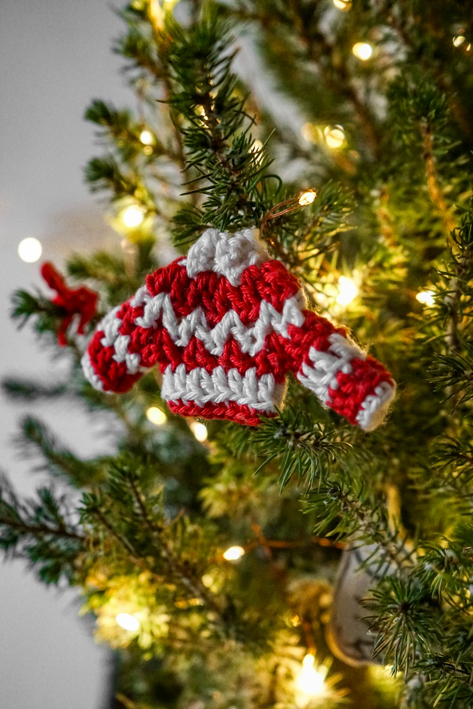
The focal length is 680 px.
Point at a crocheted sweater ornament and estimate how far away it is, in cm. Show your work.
Position in the image: (233, 339)
Edges: (108, 313), (389, 373)
Size in pixels = sqrt((389 - 108)**2 + (373 - 313)**2) = 287 px
Real size ~ 8.7 cm
Depth = focal length * real size / size in pixels = 680 * 8.7 / 287 = 20.6 cm
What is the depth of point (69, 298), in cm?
27.5
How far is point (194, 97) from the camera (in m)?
0.199
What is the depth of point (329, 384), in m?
0.186
